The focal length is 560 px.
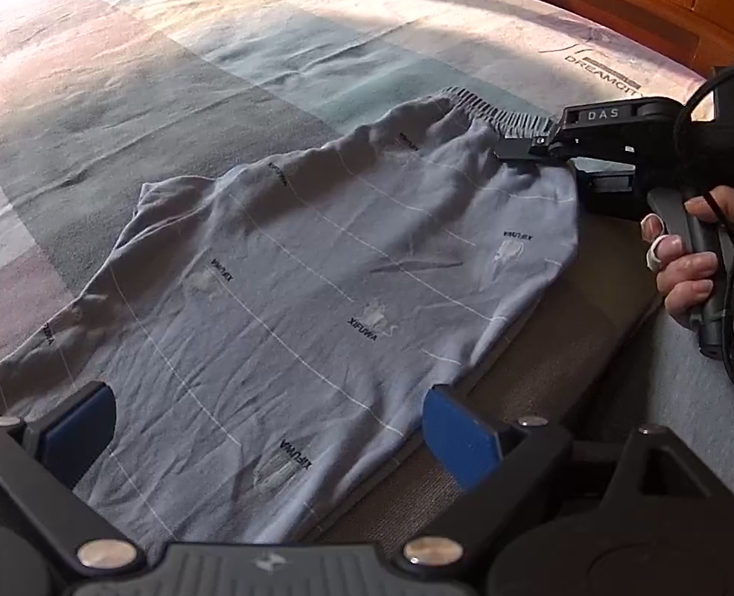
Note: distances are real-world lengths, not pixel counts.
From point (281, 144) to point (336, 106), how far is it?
0.08 metres

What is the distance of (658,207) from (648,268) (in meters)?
0.05

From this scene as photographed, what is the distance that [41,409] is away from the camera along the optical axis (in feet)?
0.79

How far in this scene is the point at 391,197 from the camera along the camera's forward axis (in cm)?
38.3

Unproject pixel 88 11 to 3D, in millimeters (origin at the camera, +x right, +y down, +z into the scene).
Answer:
(-358, -382, 597)

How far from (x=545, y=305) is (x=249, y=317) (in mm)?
178

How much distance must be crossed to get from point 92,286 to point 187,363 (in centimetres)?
7.7

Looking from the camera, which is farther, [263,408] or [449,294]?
[449,294]

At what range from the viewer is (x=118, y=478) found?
0.23 m

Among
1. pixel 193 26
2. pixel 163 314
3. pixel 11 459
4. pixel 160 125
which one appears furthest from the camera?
pixel 193 26

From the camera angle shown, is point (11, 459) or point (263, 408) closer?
point (11, 459)

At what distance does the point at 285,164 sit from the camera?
374 millimetres

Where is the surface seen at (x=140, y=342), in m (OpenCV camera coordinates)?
(-0.122, 0.025, 0.282)

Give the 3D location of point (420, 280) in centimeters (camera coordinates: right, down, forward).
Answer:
(3.2, -1.0, 33.2)

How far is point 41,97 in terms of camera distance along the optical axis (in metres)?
0.45

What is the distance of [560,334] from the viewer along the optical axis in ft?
1.05

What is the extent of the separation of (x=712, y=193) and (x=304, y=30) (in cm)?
45.9

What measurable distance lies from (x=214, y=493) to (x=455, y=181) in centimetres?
26.8

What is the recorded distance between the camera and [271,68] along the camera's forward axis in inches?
19.65

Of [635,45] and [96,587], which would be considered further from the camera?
[635,45]

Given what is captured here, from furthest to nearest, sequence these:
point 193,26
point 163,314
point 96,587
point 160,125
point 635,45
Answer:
point 635,45 → point 193,26 → point 160,125 → point 163,314 → point 96,587

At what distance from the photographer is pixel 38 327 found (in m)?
0.28

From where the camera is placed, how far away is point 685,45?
613mm
